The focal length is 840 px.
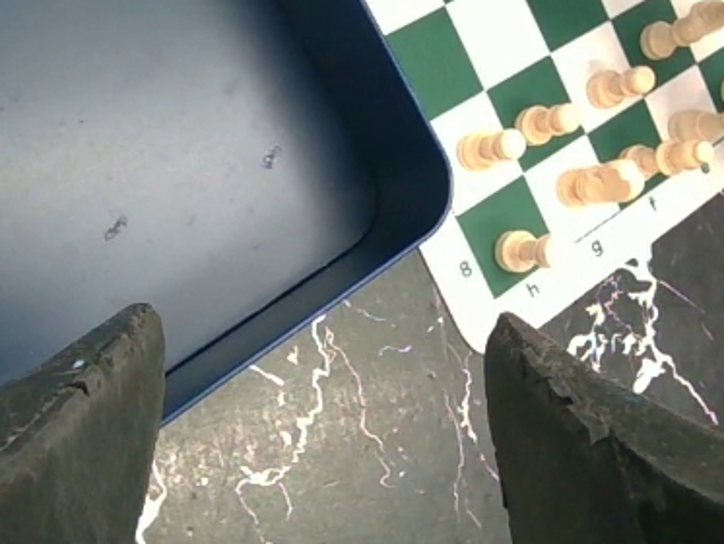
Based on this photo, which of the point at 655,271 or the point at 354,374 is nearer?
the point at 354,374

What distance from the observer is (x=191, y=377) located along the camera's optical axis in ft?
0.842

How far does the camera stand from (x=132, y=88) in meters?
0.273

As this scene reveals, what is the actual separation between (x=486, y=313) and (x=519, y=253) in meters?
0.027

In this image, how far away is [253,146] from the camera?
0.291 m

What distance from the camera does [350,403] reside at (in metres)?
0.310

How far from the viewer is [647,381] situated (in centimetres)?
37.0

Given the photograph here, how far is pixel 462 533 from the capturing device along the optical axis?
33.1 centimetres

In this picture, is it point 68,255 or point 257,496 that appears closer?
point 68,255

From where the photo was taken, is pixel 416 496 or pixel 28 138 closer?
pixel 28 138

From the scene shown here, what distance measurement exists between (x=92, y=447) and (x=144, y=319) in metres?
0.035

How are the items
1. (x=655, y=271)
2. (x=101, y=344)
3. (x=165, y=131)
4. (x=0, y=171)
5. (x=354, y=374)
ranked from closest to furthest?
(x=101, y=344) → (x=0, y=171) → (x=165, y=131) → (x=354, y=374) → (x=655, y=271)

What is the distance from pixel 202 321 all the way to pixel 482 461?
0.126 metres

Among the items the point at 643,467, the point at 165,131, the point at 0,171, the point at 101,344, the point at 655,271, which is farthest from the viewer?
the point at 655,271

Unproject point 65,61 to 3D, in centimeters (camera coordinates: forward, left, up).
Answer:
(26.4, 9.6, 6.8)

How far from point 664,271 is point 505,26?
13.0 cm

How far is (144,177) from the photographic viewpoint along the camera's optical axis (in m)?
0.275

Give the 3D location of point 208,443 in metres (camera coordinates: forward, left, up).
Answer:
(0.287, 0.052, -0.058)

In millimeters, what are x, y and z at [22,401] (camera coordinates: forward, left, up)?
(98, 40, -15)

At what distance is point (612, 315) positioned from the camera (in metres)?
0.362

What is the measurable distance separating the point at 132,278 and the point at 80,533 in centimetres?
18.0

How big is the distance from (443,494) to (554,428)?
232 mm

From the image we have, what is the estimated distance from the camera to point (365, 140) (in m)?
0.300
